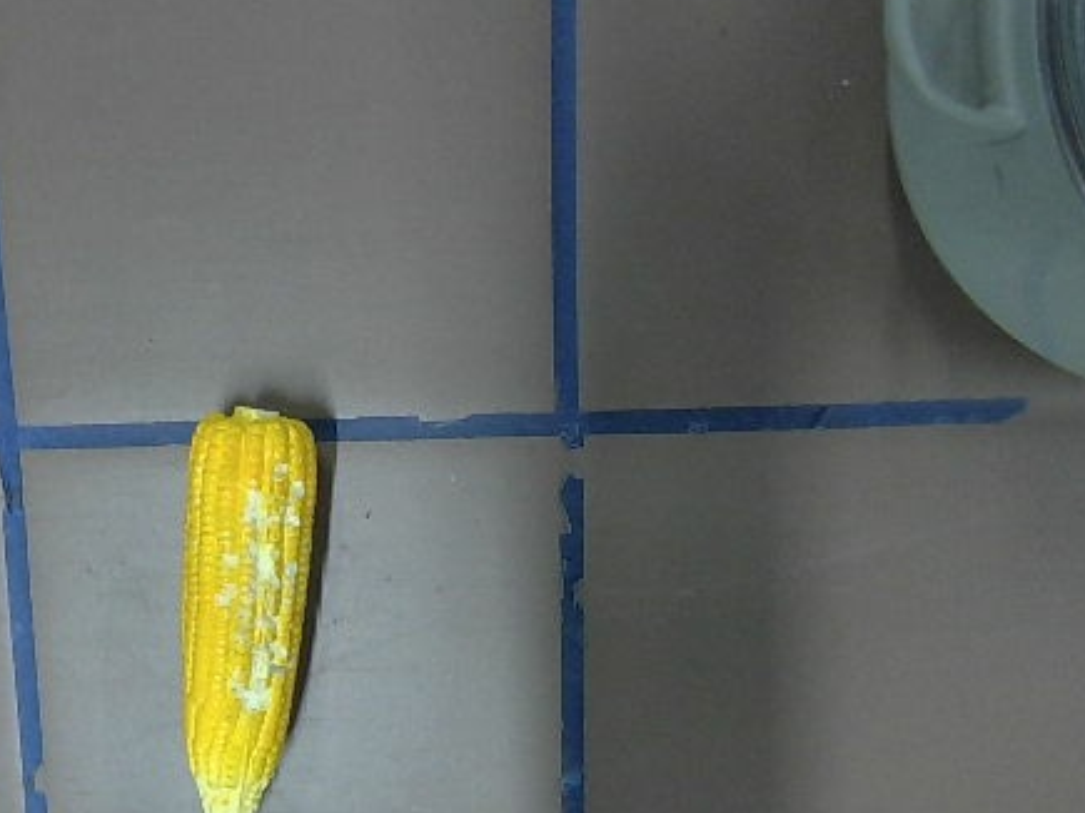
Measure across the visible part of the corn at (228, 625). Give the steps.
Actual size ≈ 4.5 cm
Endpoints: (184, 622), (301, 630)
Size in the image = sqrt((301 - 184)^2 + (630 - 622)^2) = 117 px
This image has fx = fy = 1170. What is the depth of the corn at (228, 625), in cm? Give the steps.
Distance = focal length * actual size / size in the image = 1170 * 4.5 / 117 = 45.0 cm
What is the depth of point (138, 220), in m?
0.470
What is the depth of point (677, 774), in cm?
49.8
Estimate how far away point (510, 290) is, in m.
0.468
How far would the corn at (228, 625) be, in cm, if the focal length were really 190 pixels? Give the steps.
Distance = focal length * actual size / size in the image = 190 * 4.5 / 117 = 7.3 cm
